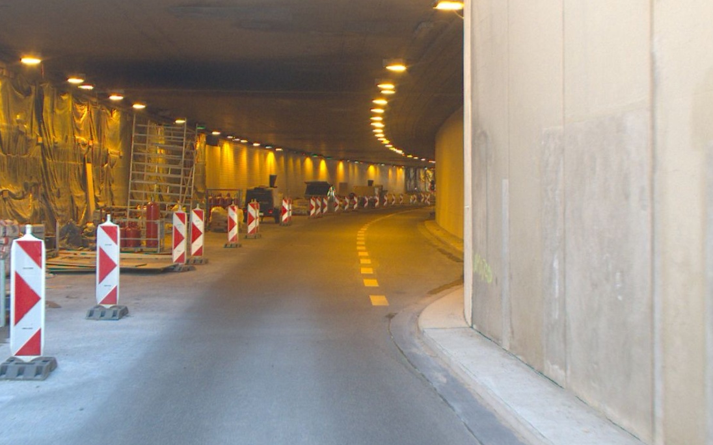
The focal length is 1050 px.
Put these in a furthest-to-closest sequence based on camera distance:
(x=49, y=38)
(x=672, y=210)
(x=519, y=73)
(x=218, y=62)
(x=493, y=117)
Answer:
(x=218, y=62) → (x=49, y=38) → (x=493, y=117) → (x=519, y=73) → (x=672, y=210)

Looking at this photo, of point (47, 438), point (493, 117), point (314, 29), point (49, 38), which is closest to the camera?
point (47, 438)

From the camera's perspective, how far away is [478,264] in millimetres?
12276

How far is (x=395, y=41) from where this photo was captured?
20774 mm

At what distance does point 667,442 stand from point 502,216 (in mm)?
4725

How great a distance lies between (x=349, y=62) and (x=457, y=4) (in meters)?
8.83

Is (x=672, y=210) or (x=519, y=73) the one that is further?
(x=519, y=73)

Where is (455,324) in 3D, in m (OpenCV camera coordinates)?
(1.16, 1.15, 12.56)

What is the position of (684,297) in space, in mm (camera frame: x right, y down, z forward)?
(1858, 408, 6127)

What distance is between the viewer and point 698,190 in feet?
19.5

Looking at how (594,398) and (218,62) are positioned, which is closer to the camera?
(594,398)

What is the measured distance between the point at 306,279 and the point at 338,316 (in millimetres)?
5727

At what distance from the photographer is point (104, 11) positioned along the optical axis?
17.5 metres

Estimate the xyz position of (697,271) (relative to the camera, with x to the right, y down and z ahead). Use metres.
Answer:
(1.87, 0.26, 5.95)

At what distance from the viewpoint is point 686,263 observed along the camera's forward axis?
610cm

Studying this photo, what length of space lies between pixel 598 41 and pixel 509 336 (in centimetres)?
391

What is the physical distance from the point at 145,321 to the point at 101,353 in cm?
287

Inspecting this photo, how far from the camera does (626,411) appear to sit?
7.18 m

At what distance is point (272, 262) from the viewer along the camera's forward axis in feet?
79.4

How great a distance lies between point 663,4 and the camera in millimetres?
6415

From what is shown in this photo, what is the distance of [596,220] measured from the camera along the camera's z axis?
25.5 feet

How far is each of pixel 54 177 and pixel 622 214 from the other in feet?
74.6

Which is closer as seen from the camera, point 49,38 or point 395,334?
point 395,334
